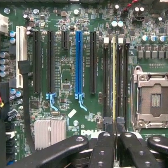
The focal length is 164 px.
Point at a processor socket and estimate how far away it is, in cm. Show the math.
Pixel: (155, 97)
Endpoints: (155, 127), (155, 72)
Apparent span = 127 - 72 = 55 px
True span ~ 8.4 cm
Depth = focal length * true span / apparent span = 164 * 8.4 / 55 = 25.0 cm
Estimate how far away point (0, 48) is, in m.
0.238
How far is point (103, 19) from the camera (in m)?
0.244
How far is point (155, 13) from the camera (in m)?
0.247
